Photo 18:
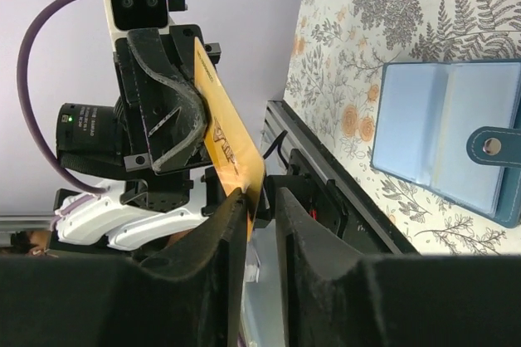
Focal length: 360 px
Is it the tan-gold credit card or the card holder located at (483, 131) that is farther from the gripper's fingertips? the card holder
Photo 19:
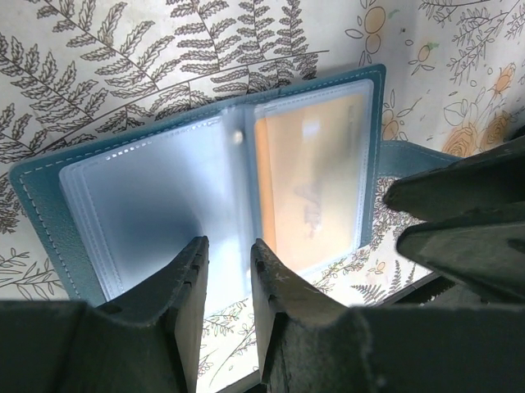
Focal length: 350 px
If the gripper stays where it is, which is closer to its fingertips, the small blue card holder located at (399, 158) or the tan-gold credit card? the tan-gold credit card
